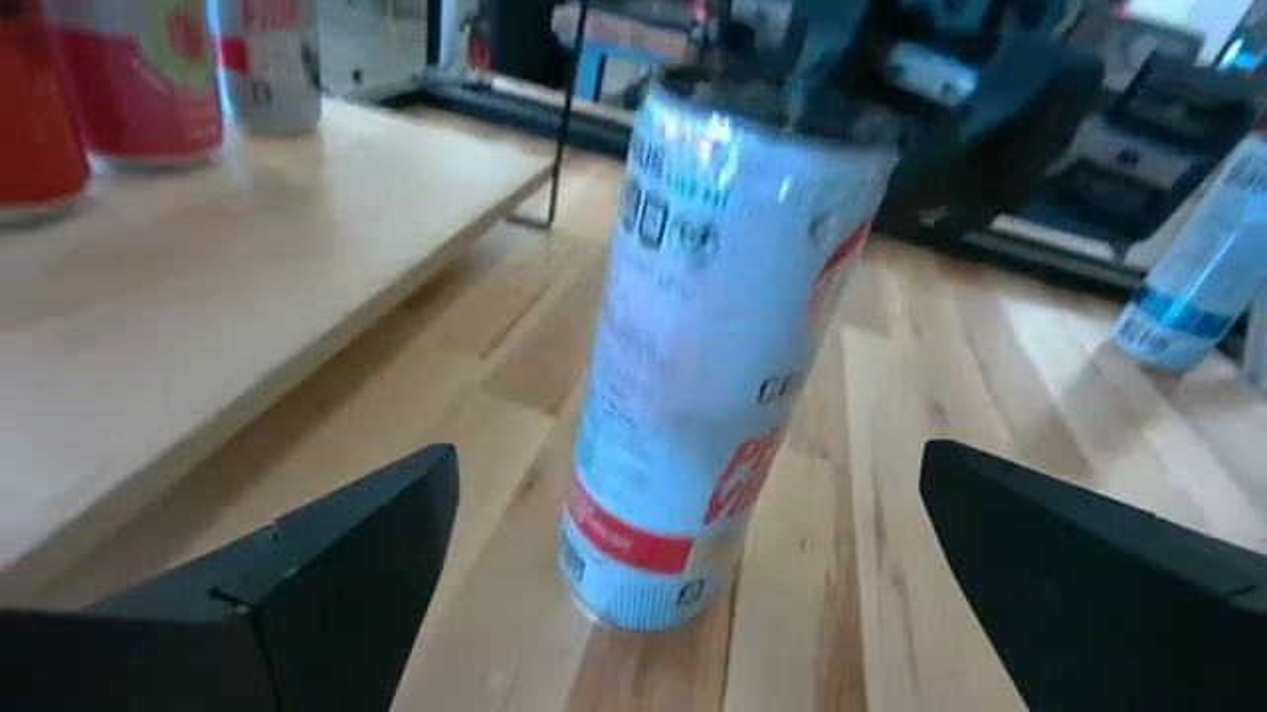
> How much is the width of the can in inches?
2.1
